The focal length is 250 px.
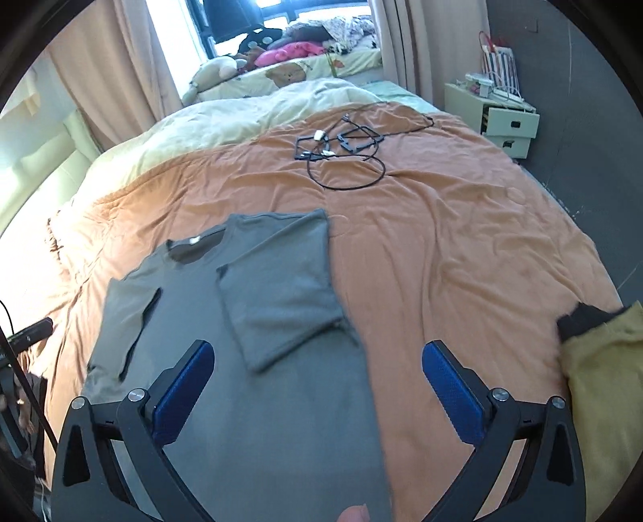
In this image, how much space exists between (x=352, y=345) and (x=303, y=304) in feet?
0.27

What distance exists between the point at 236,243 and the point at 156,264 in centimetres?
21.5

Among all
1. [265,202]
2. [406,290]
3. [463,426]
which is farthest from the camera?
[265,202]

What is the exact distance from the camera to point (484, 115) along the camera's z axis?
74.7 centimetres

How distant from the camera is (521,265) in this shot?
25.8 cm

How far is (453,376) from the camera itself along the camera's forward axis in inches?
2.98

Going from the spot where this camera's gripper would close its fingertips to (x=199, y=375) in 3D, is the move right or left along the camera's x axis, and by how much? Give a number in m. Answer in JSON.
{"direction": "left", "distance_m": 0.048}

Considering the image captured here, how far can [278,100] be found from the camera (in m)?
0.76

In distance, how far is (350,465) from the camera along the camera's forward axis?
0.594 feet

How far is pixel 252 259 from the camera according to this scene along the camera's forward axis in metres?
0.40

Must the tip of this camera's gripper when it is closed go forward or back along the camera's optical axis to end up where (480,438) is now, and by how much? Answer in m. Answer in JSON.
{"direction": "back", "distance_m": 0.078}

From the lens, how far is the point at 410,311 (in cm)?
28.1

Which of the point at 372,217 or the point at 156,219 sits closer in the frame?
the point at 372,217

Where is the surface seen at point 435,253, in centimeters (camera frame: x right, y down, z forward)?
(15.7, -2.2, 31.1)

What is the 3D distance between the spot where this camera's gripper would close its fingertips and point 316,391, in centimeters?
14.1

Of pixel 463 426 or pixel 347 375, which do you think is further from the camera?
pixel 347 375

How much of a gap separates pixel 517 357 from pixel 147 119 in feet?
5.98

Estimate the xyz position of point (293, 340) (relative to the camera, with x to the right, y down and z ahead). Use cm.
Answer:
(-2.9, 8.3, 28.9)

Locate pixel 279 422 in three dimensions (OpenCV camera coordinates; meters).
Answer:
(-0.040, 0.157, 0.222)

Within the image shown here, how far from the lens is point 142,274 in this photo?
0.47 meters

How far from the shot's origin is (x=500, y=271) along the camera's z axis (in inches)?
10.41

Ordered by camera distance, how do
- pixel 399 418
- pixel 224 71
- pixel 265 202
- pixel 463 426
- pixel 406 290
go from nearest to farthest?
pixel 463 426 < pixel 399 418 < pixel 406 290 < pixel 265 202 < pixel 224 71

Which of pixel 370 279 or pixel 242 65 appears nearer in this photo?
pixel 370 279

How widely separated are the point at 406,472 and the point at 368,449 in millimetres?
47

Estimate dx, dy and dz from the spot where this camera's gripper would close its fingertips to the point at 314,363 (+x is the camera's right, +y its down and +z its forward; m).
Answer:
(-0.006, 0.066, 0.134)

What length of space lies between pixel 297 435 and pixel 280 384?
60 millimetres

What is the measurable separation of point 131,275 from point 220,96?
1.09m
